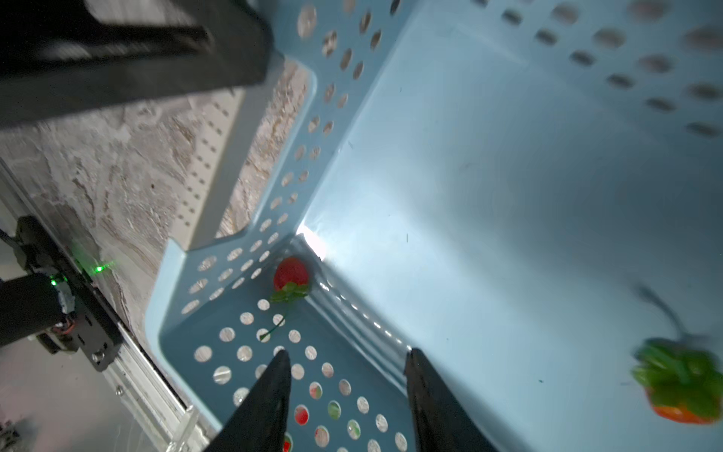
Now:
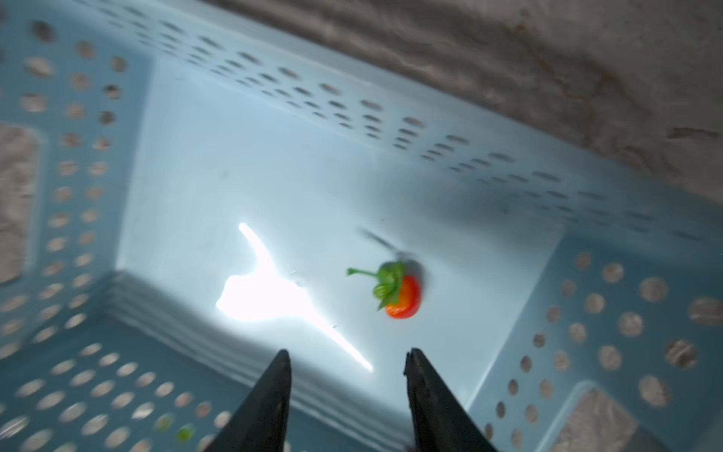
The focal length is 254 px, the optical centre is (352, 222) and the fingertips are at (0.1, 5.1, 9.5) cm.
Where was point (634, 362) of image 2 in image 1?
out of view
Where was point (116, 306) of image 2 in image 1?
[281, 265]
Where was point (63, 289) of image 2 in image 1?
[261, 245]
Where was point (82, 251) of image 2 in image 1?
[284, 211]
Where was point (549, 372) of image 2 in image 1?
out of view
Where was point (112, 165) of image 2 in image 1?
[336, 125]
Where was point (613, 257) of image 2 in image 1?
out of view
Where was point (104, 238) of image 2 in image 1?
[300, 200]
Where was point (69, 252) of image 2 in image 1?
[278, 211]
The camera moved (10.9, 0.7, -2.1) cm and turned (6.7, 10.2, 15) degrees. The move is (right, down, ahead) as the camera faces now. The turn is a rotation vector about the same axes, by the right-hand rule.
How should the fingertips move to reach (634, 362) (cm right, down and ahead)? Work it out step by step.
Match in image 1: out of view, so can't triangulate
Estimated depth: about 9.4 cm
Right of the camera: about 10.5 cm
Down from the camera: about 4.9 cm
Offset = (right, down, depth) - fingertips = (10.5, 4.9, 9.4) - (0.1, 5.1, 9.5) = (10.4, -0.2, -0.1) cm
Would the fingertips close on that exact spot? no
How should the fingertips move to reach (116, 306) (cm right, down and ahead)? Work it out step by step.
Match in image 1: (281, 265)
Lens distortion: small
Without the rotation = (281, 265) rotated by (-6.7, -10.2, -15) degrees = (246, 325)
Shift in x = 246 - 116 = 130 px
Pixels from centre = 246 - 352 = -106 px
Depth = (focal length * move right - pixels from centre * move ahead) / shift = (254 * 10.9 - (-106) * (-2.1)) / 130 = (2768.6 - 222.6) / 130 = 2546 / 130 = 19.6 cm
Right of the camera: about -18.3 cm
Down from the camera: about 6.1 cm
Offset = (right, down, depth) - fingertips = (-18.3, 6.1, 19.6) - (0.1, 5.1, 9.5) = (-18.4, 1.0, 10.1) cm
Would the fingertips close on that exact spot? no
